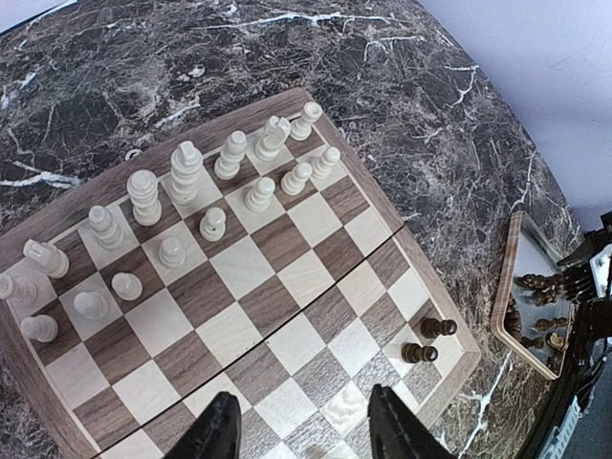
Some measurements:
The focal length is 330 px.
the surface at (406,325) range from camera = 22.8 centimeters
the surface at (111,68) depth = 22.9 centimeters
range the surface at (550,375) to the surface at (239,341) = 38.8 centimeters
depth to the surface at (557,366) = 30.7 centimeters
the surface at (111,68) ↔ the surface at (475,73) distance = 51.3 centimeters
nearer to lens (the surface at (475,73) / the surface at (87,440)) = the surface at (87,440)
